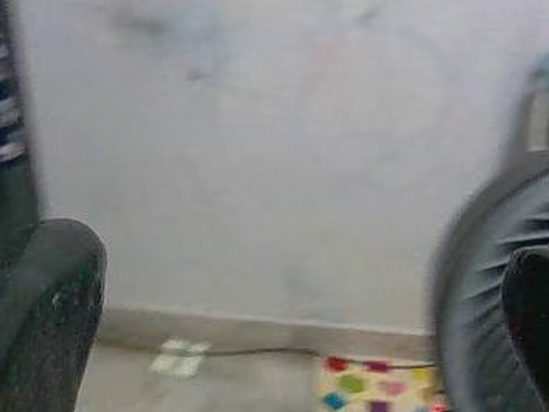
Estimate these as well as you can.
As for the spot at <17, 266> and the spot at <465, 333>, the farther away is the spot at <465, 333>.
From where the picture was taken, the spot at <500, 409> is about 0.440 metres away.
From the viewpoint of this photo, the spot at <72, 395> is 0.085 metres away.
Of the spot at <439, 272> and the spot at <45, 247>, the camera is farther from the spot at <439, 272>.
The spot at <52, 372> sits 0.076 metres from the camera.
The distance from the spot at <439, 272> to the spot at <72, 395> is 0.387 metres.
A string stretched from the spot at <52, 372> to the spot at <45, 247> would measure 0.017 metres.
